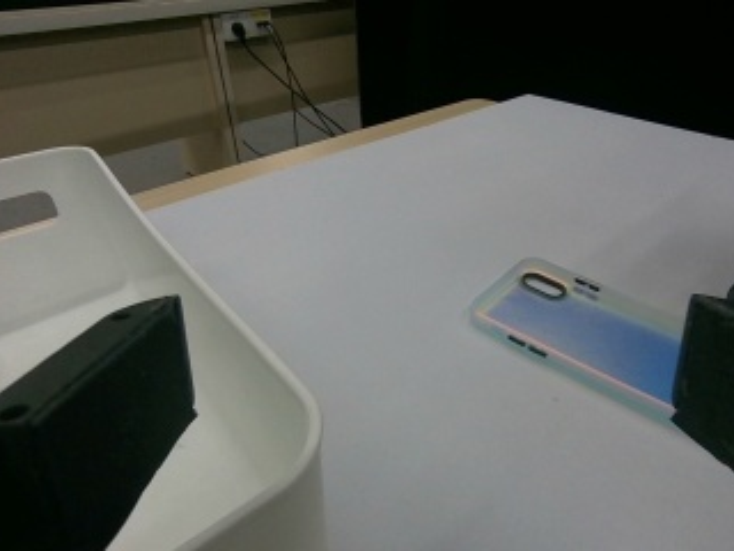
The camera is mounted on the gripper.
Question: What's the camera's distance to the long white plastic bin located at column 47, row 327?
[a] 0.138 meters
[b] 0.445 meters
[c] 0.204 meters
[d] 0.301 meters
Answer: d

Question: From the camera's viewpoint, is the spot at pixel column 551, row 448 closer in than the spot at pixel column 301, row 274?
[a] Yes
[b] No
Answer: a

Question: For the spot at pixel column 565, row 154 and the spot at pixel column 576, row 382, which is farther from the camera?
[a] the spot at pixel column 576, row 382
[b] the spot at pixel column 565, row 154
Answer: b

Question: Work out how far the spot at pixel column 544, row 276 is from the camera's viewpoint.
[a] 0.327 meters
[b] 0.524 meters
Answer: a

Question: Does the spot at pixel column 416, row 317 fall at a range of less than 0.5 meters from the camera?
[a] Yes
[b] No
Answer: a

